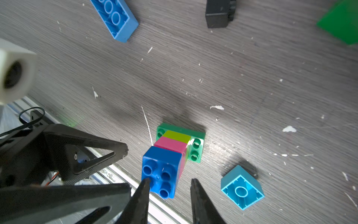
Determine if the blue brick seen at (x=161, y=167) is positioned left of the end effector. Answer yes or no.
yes
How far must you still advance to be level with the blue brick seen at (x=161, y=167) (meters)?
0.017 meters
